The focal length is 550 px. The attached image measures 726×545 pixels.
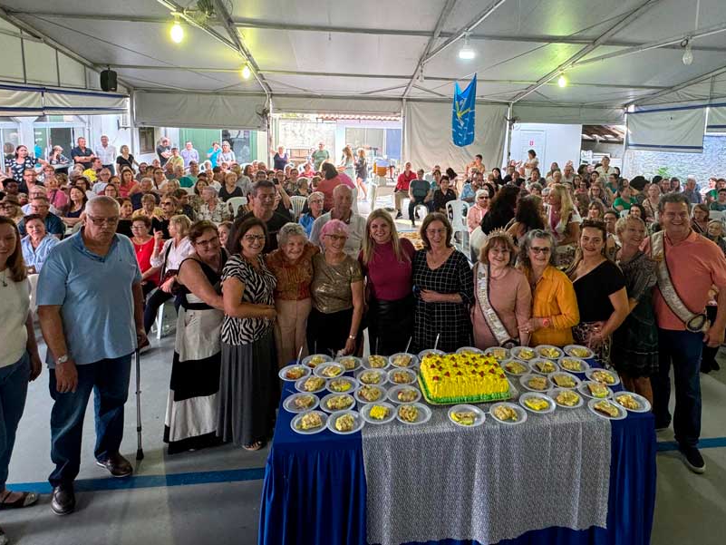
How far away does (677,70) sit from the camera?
9.84 meters

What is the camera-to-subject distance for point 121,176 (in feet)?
27.0

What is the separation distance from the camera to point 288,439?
6.93 feet

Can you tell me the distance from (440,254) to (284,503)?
5.43 ft

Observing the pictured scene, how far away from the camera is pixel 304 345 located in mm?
3303

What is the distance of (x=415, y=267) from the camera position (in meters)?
3.27

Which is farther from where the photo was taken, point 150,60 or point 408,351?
point 150,60

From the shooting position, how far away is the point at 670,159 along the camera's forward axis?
53.6ft

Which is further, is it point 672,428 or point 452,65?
point 452,65

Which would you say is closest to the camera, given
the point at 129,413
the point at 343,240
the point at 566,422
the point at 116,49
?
the point at 566,422

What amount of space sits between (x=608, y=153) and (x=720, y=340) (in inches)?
720

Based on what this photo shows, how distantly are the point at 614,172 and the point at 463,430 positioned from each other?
9481 mm

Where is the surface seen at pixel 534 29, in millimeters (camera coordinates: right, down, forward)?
(2509, -3551, 7814)

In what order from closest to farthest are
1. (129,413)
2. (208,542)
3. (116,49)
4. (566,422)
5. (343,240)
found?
(566,422)
(208,542)
(343,240)
(129,413)
(116,49)

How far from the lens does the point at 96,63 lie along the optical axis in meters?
10.2

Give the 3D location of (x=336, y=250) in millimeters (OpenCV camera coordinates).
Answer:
(-146, -125, 3159)

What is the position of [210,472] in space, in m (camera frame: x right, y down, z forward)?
(-0.86, 1.13, 3.16)

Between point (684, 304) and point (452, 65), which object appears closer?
point (684, 304)

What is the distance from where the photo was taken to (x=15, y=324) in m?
2.52

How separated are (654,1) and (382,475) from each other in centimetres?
736

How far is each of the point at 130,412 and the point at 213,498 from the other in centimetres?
127

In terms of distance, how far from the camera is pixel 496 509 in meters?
2.16

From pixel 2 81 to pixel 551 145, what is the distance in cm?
1570
